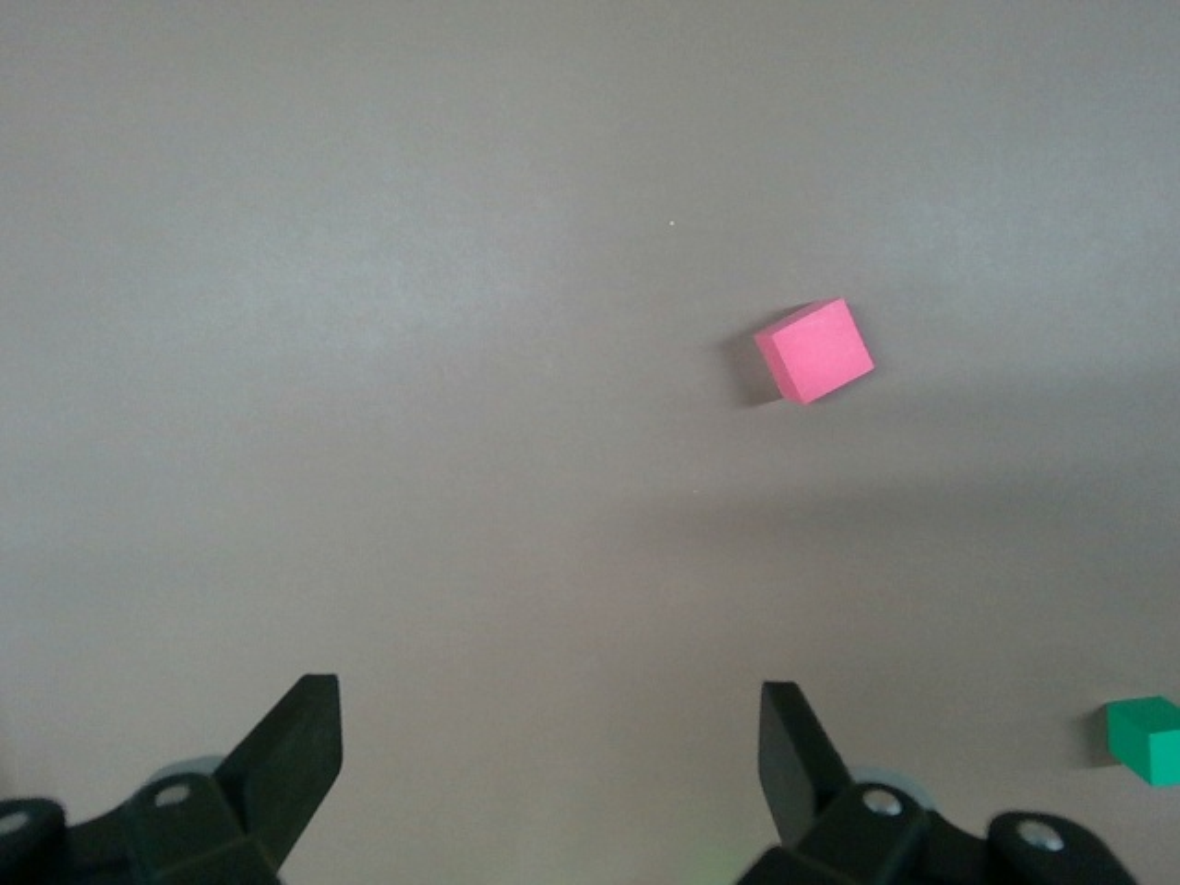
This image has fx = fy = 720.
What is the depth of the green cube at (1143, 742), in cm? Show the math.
Actual size: about 6.9 cm
Opposite edges: (1143, 697), (1143, 778)
Size in pixels = 778 - 697 = 81 px
Distance from the camera = focal length * actual size / size in pixels = 720 * 6.9 / 81 = 61.3 cm
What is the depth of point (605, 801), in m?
0.658
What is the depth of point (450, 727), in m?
0.649
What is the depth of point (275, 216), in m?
0.579
